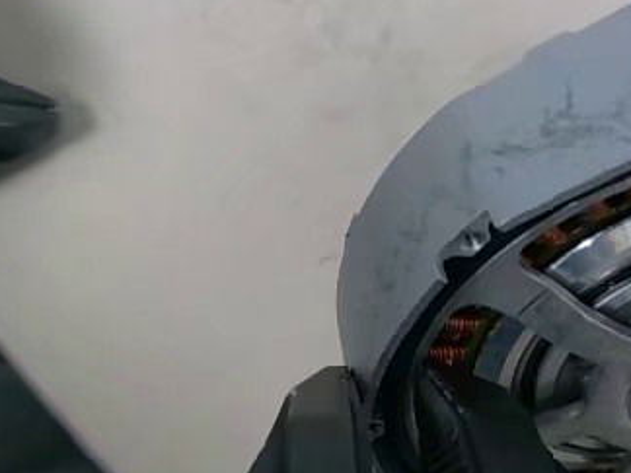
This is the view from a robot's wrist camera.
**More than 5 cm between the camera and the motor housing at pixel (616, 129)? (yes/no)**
Yes.

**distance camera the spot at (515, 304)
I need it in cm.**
8.8

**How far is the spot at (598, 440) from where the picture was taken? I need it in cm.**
10.2

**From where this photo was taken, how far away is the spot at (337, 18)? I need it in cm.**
21.2

